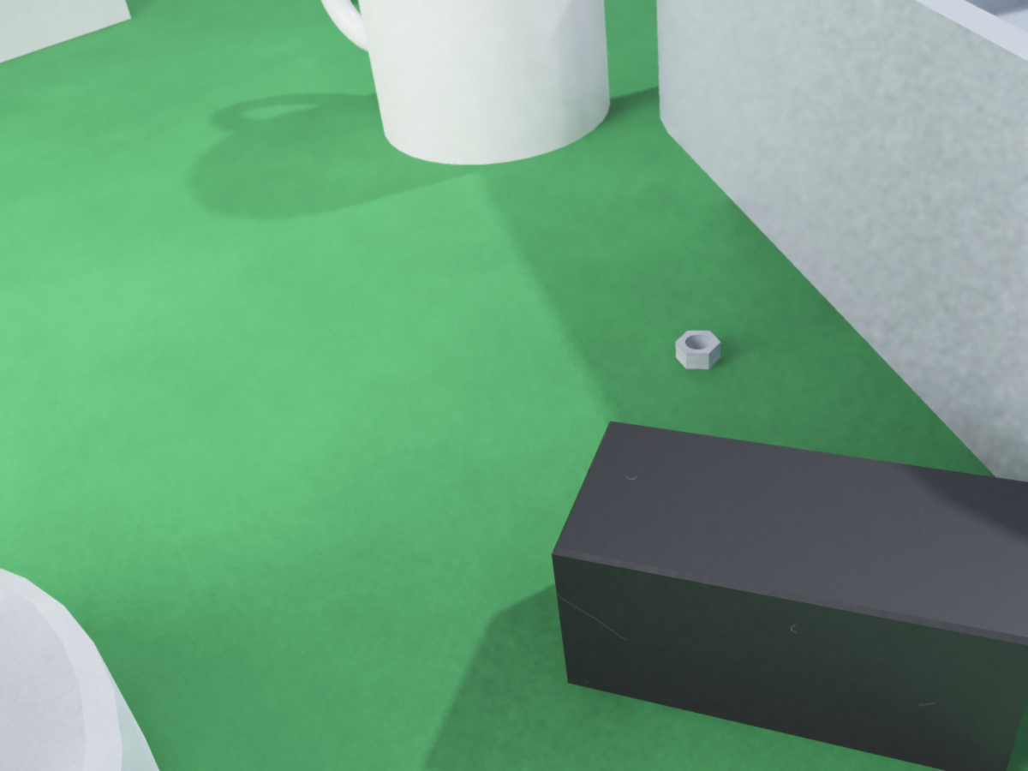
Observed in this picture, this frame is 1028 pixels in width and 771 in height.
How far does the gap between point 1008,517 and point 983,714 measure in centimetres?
3.1

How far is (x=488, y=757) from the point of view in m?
0.192

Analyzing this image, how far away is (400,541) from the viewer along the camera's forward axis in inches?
9.29

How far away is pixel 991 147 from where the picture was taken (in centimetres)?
20.5

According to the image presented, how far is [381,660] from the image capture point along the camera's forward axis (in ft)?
0.694

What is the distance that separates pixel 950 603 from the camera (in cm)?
16.3

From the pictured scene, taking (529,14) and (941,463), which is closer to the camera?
(941,463)

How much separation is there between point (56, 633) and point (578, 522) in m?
0.088

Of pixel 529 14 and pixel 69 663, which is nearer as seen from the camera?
pixel 69 663

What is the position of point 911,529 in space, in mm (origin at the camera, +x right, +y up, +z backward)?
(64, -23, -175)

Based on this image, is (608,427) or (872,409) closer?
(608,427)

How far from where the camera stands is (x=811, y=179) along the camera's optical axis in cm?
28.1

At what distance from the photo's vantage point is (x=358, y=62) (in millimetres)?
461

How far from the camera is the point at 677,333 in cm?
28.5

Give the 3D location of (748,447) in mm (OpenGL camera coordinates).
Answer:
(42, -11, -194)

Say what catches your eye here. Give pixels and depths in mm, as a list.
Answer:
- nut (697, 349): 270 mm

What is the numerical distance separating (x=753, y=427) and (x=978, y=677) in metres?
0.096

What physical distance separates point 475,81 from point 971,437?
0.197 meters
